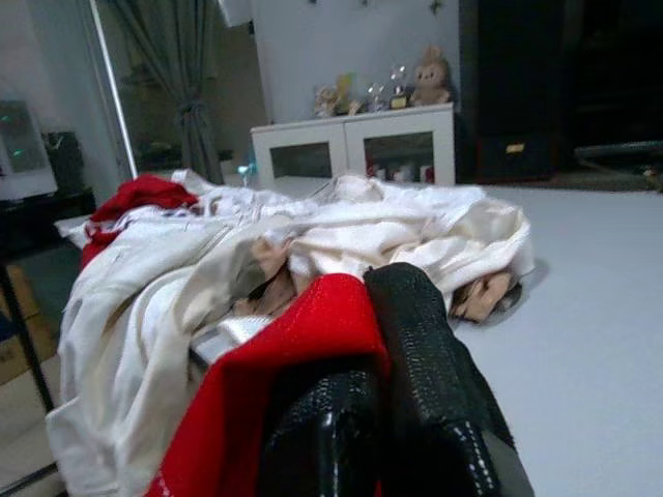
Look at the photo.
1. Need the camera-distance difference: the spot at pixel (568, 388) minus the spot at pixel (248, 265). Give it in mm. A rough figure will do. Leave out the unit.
-126
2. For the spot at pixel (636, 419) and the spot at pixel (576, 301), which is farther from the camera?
spot at pixel (576, 301)
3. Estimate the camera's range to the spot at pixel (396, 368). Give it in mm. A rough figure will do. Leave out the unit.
62
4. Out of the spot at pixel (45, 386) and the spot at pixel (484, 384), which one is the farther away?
spot at pixel (45, 386)
